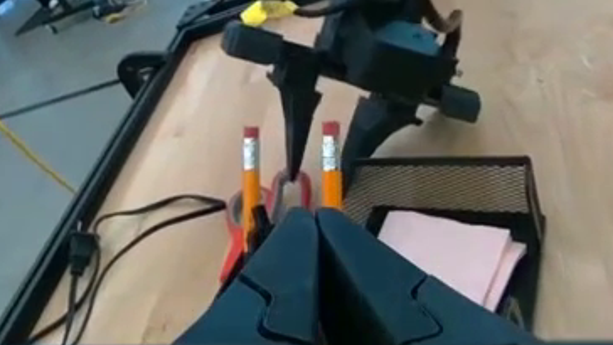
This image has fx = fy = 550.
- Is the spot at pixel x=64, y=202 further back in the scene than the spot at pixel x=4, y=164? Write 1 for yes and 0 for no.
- 0
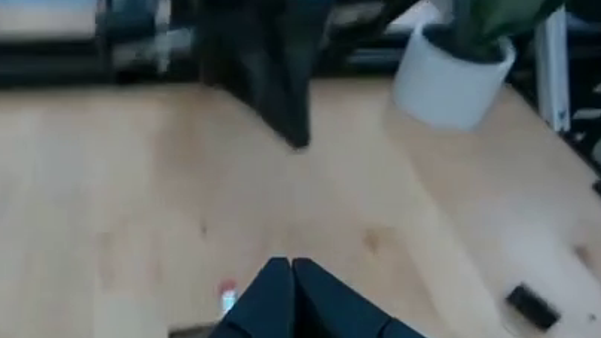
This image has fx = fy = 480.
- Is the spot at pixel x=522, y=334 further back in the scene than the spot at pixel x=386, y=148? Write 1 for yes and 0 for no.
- 0
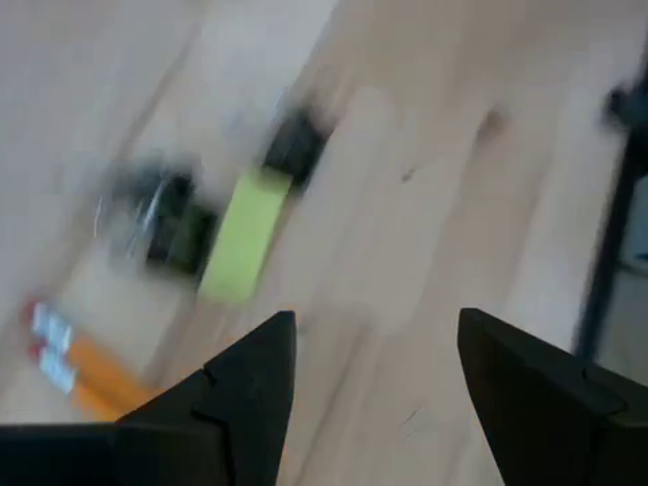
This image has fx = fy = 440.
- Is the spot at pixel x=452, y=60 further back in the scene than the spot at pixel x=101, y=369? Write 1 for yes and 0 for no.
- 1
